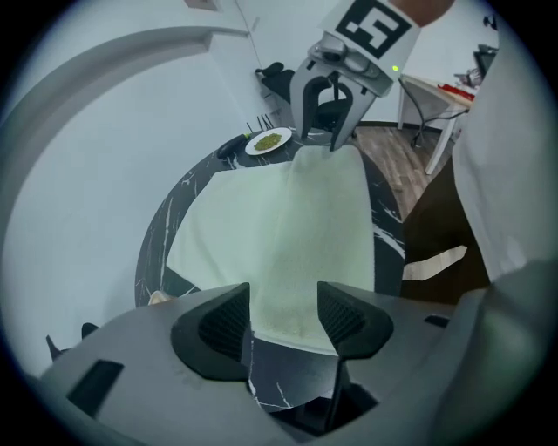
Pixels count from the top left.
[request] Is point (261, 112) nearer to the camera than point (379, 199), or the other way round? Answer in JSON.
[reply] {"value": "point (379, 199)"}
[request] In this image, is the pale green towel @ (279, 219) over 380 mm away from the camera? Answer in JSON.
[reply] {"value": false}
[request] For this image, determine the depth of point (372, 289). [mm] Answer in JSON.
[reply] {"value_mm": 134}
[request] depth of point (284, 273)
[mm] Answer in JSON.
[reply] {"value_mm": 179}
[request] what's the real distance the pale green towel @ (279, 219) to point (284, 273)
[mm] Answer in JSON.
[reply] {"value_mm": 91}
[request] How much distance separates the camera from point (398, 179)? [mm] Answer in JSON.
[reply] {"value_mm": 900}
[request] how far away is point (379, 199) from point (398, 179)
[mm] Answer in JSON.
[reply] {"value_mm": 1171}
